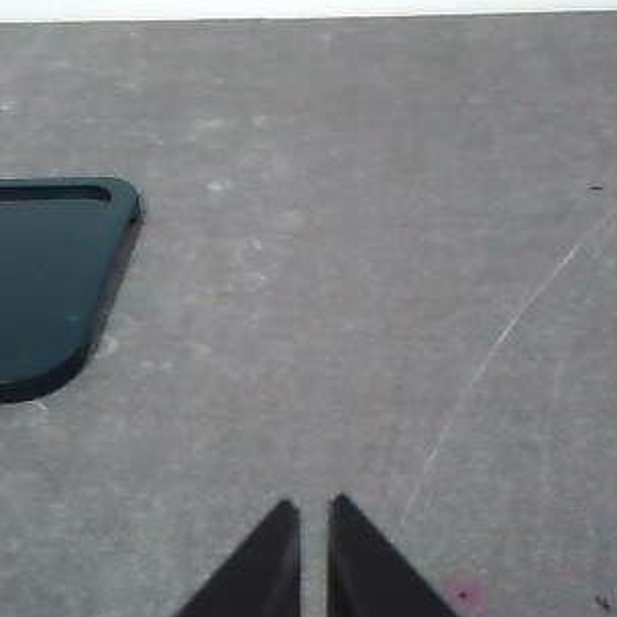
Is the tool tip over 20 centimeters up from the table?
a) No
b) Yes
a) No
